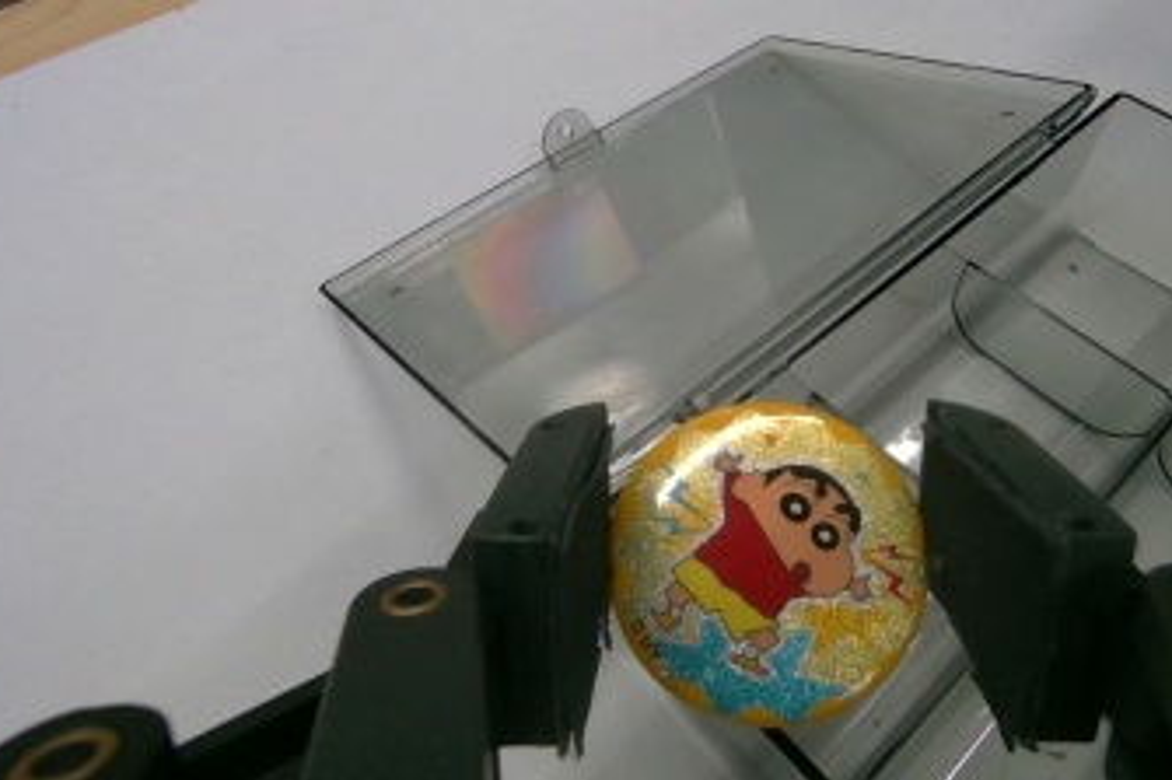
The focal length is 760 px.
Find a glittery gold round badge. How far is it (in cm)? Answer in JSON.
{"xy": [767, 578], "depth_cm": 9.2}
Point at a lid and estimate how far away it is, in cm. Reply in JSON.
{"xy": [624, 288], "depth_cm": 21.8}
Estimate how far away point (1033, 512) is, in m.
0.074
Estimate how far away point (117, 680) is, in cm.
15.9
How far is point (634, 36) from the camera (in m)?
0.285
